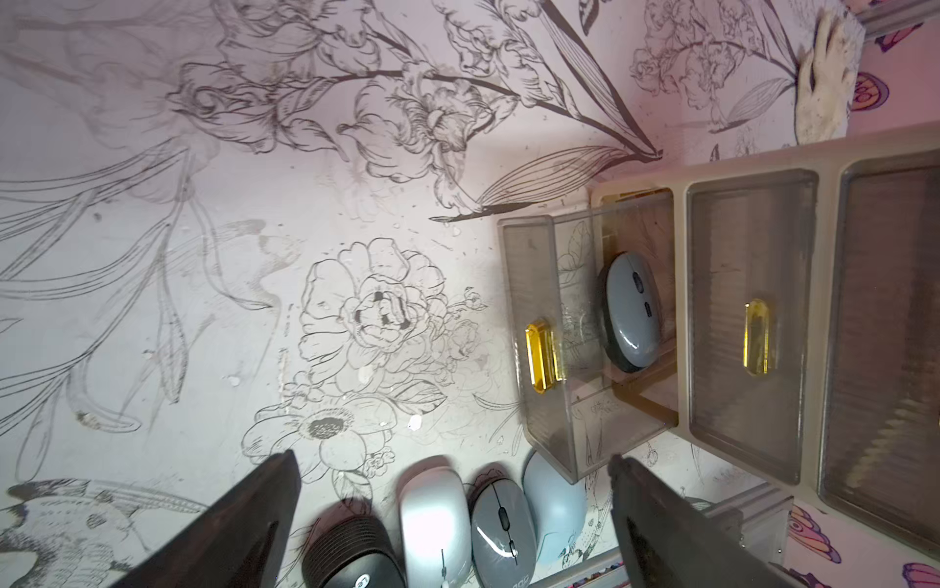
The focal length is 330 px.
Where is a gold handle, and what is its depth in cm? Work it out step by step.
Position in the image: (759, 352)
Opposite edges: (758, 298), (758, 375)
Size in pixels = 375 - 298 = 77 px
Real size: about 4.9 cm
Distance = focal length * real size / size in pixels = 330 * 4.9 / 77 = 21.0 cm
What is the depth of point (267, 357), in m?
0.210
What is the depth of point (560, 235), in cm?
30.4
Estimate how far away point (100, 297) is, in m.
0.173
